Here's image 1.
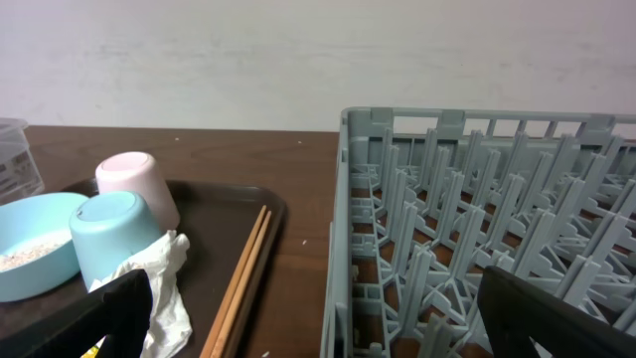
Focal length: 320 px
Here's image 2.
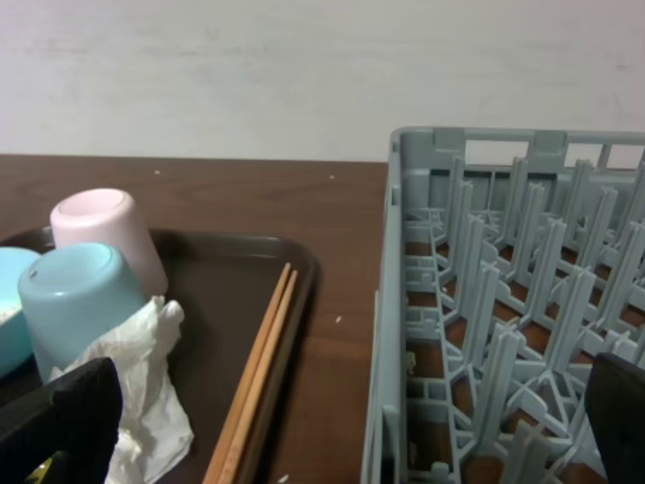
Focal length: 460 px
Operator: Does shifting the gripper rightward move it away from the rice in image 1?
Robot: yes
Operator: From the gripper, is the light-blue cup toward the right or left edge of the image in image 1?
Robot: left
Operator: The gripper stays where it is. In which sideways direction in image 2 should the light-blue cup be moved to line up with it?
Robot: right
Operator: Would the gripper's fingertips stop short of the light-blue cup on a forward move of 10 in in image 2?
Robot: no
